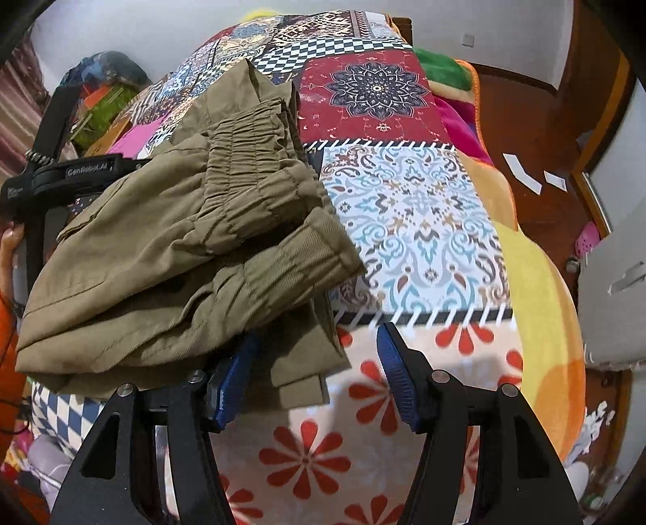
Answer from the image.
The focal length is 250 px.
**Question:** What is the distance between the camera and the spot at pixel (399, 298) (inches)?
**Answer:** 4.9 inches.

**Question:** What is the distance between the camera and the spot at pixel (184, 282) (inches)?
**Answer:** 4.1 inches.

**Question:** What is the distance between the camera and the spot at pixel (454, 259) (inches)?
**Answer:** 5.0 inches.

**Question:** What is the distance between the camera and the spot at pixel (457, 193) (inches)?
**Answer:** 6.0 inches.

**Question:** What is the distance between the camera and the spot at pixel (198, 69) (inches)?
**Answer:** 17.7 inches.

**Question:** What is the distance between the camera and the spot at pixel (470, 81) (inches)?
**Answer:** 8.9 inches.

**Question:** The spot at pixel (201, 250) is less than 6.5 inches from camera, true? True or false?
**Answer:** True.

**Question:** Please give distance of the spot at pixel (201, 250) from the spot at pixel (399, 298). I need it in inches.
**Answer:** 3.9 inches.

